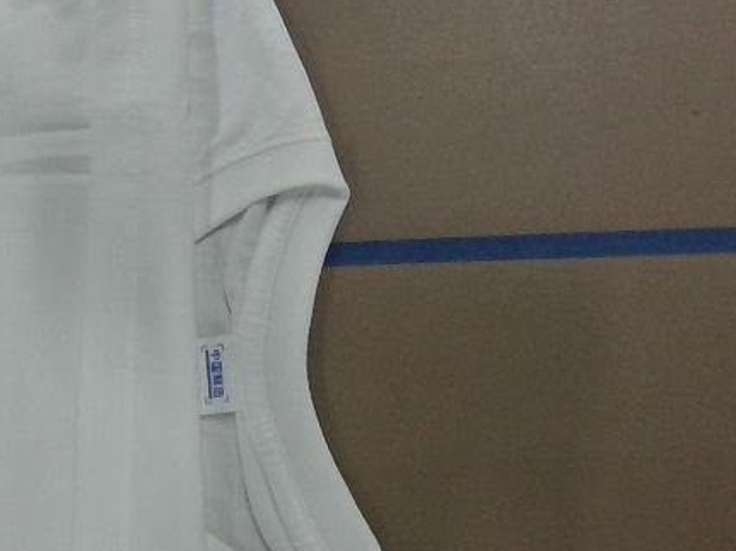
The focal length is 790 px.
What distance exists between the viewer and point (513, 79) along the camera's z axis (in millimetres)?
323

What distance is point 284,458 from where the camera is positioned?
0.30 metres

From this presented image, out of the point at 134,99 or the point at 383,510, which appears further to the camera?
the point at 134,99

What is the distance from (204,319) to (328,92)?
10.7 centimetres

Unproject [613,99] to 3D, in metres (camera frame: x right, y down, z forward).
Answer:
(0.099, -0.071, 0.320)

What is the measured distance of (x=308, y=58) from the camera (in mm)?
329

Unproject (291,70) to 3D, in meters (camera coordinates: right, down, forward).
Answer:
(-0.032, -0.085, 0.323)

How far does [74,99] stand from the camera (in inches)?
12.98

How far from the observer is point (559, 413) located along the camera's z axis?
0.996ft

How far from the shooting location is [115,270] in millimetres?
313

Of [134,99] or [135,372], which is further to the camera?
[134,99]

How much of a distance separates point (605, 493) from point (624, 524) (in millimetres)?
12

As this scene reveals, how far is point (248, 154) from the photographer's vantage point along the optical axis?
0.32 m

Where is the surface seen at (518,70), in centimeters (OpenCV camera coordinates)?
(6.1, -8.4, 32.4)

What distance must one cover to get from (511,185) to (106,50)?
178mm

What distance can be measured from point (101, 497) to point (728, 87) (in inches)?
11.45

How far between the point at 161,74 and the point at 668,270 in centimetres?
21.7

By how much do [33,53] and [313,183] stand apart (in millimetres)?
139

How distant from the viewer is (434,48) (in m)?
0.33

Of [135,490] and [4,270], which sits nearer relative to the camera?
[135,490]

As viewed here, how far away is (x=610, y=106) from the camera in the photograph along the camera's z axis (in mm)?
319
